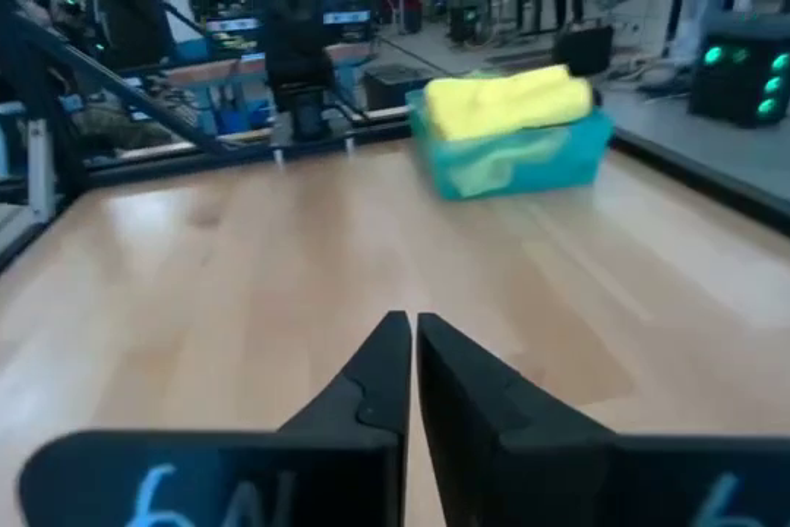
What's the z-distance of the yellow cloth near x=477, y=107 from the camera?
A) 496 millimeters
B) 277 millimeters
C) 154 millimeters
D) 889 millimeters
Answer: A
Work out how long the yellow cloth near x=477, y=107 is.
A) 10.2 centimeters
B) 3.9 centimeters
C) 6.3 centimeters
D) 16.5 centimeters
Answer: D
